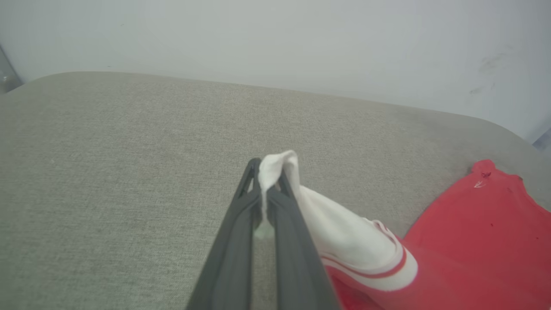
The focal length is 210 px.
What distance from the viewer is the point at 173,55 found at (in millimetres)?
562

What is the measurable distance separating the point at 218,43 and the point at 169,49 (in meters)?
0.134

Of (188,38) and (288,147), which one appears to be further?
(188,38)

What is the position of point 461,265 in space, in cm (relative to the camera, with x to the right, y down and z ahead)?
(17.2, 11.0, 18.6)

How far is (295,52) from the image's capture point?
574 mm

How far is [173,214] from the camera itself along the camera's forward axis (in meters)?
0.187

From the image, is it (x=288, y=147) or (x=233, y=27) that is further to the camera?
(x=233, y=27)

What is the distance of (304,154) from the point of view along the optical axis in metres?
0.274

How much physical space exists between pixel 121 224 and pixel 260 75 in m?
0.518

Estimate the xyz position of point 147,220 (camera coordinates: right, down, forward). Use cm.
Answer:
(-10.9, 6.3, 18.0)

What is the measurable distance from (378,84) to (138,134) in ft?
2.141

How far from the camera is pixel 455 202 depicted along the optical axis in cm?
24.6

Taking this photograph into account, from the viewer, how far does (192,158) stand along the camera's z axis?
24.0 centimetres

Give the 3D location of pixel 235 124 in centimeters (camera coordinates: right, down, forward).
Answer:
(-5.5, -3.3, 30.4)

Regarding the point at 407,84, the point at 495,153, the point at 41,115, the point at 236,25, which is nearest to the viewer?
the point at 41,115

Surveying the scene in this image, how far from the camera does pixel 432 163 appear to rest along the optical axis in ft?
0.998

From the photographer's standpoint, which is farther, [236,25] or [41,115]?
[236,25]

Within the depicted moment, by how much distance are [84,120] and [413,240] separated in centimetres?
40.6

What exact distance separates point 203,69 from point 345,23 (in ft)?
1.297

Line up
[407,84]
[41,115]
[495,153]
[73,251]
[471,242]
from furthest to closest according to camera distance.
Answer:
[407,84], [495,153], [41,115], [471,242], [73,251]

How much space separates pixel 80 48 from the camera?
21.25 inches

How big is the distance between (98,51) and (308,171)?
0.656m

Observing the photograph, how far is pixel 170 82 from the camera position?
15.87 inches
